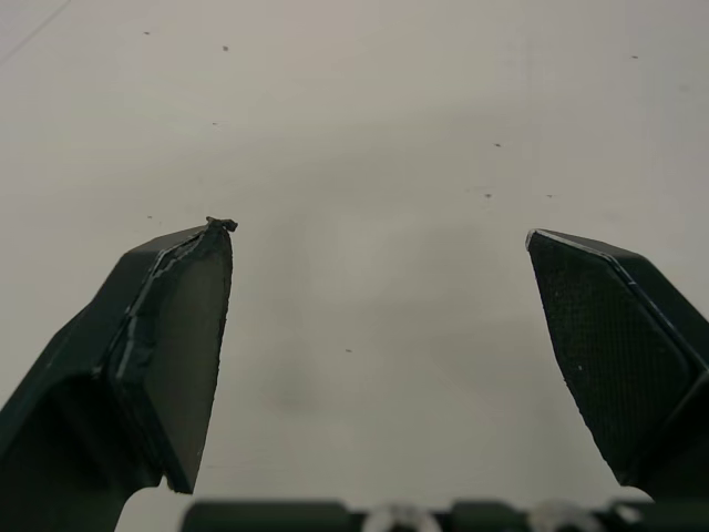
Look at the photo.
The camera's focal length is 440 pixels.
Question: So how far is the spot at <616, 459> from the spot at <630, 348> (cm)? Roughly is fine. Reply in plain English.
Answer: The vector from the spot at <616, 459> to the spot at <630, 348> has a length of 2 cm.

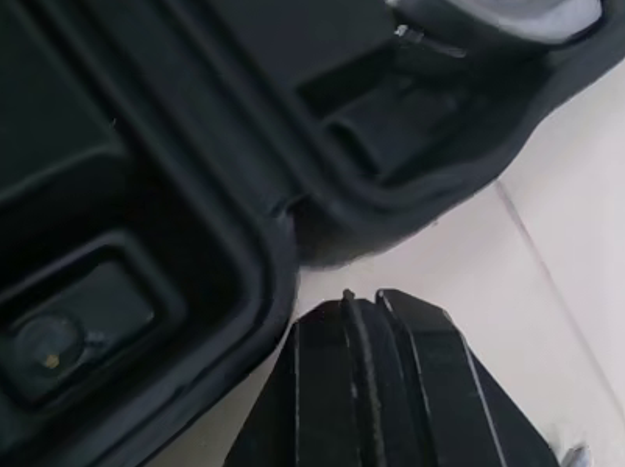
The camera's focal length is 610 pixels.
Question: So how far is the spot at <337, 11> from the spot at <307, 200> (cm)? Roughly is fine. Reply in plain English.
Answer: The vector from the spot at <337, 11> to the spot at <307, 200> has a length of 4 cm.

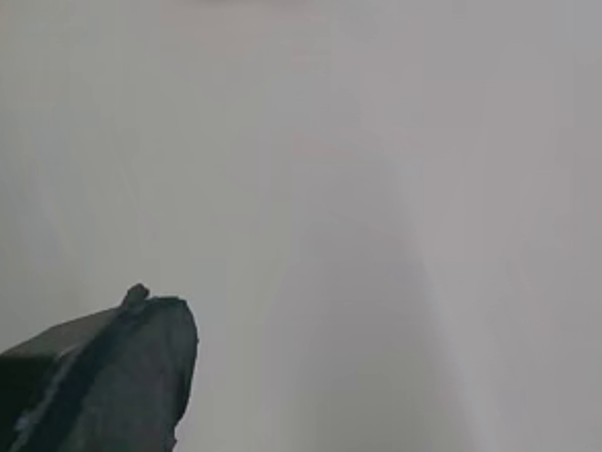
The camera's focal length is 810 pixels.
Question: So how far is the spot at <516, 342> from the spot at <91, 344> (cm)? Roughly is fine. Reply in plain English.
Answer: The vector from the spot at <516, 342> to the spot at <91, 344> has a length of 9 cm.

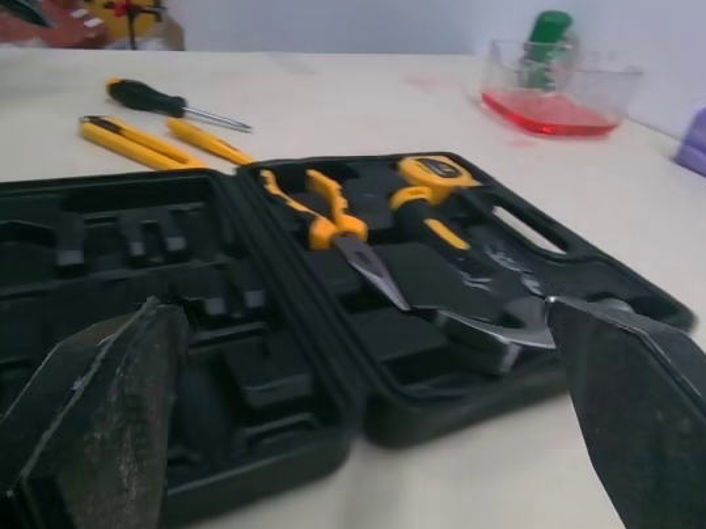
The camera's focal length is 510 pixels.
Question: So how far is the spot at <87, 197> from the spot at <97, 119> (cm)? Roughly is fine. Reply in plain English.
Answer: The vector from the spot at <87, 197> to the spot at <97, 119> has a length of 15 cm.

